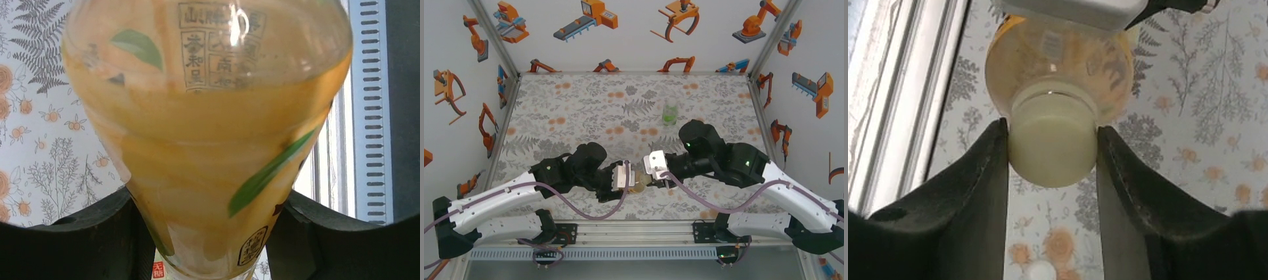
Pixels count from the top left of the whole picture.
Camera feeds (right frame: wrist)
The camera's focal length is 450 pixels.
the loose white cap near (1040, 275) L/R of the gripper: left
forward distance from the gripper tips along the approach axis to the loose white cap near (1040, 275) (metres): 0.049
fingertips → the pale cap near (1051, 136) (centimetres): 0.4
